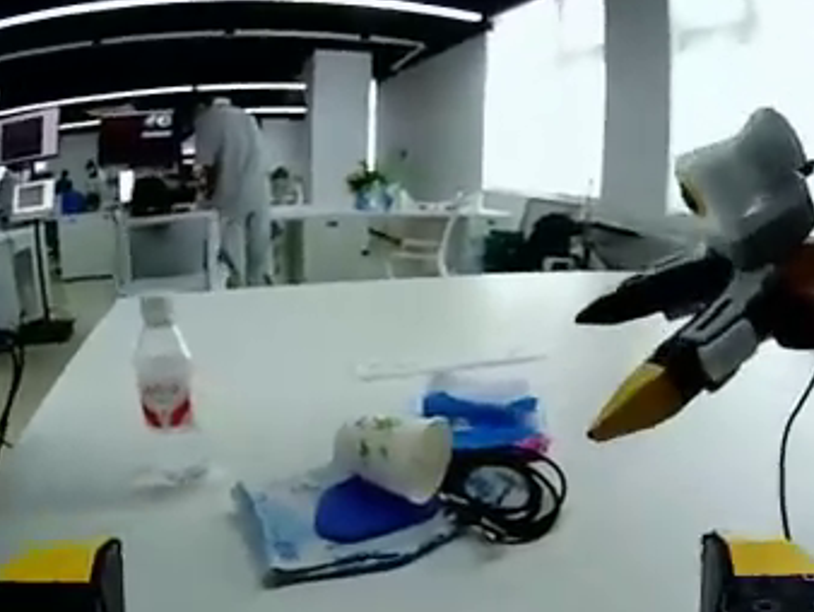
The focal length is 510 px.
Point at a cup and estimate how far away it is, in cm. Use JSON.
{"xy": [391, 451], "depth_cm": 38.7}
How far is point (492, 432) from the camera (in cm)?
50.4
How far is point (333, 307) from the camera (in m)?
1.040
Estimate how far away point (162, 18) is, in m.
3.994
